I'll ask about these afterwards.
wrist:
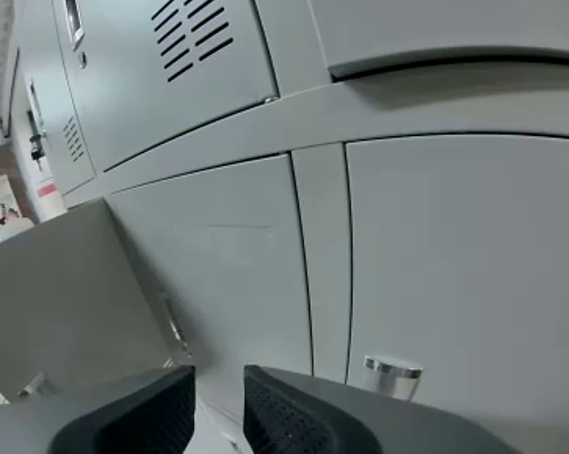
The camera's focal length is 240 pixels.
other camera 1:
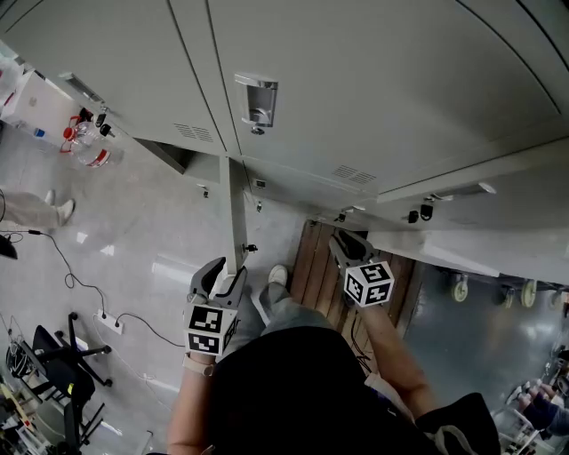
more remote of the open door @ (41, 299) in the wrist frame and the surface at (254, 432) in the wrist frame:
open door @ (41, 299) in the wrist frame
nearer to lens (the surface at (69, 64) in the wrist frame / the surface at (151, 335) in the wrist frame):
surface at (69, 64) in the wrist frame
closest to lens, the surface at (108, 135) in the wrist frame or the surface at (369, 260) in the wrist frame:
surface at (369, 260) in the wrist frame
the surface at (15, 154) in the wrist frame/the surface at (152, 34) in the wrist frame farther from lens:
surface at (15, 154) in the wrist frame
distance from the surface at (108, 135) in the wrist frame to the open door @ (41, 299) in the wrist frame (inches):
9.1
